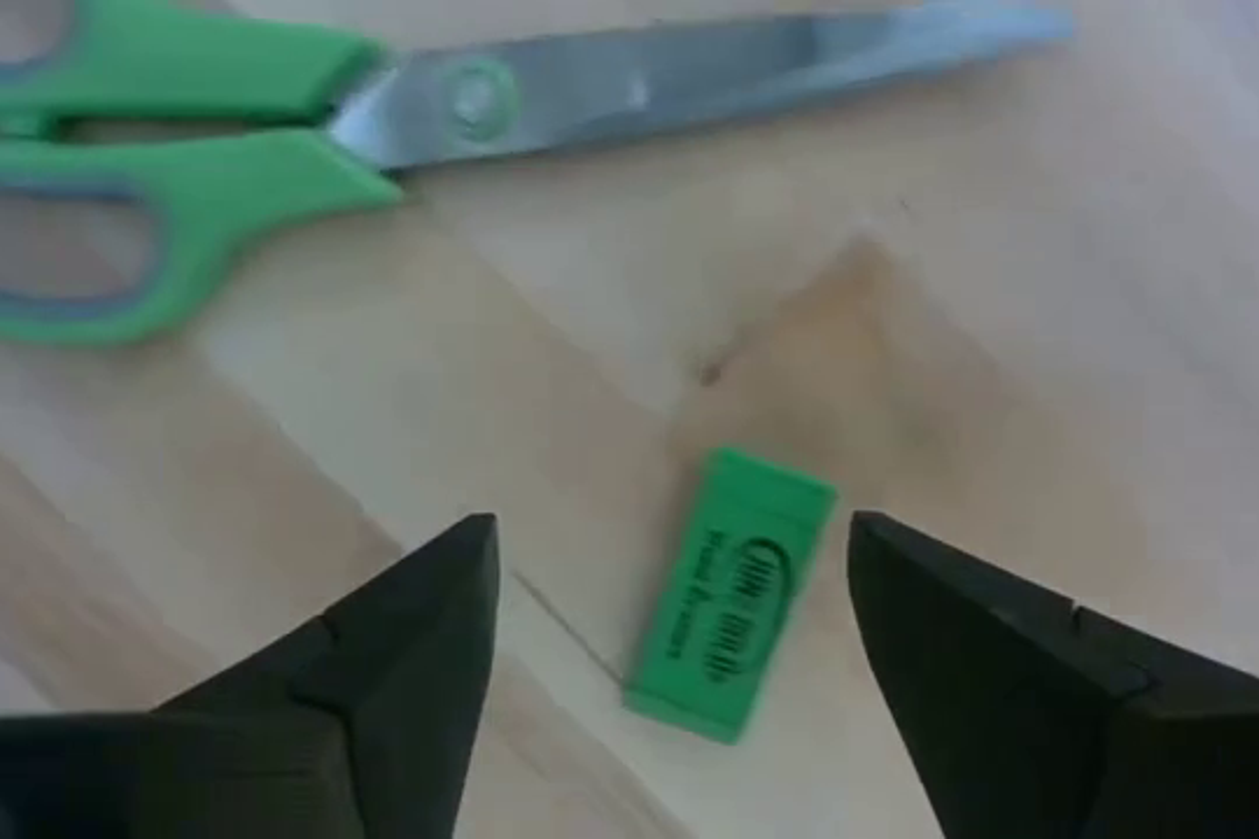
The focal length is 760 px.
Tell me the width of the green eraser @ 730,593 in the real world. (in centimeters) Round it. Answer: 2 cm
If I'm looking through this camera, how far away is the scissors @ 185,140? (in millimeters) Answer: 125 mm
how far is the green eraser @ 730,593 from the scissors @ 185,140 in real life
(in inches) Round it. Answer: 5 in
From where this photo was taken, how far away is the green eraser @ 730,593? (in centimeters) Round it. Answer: 12 cm
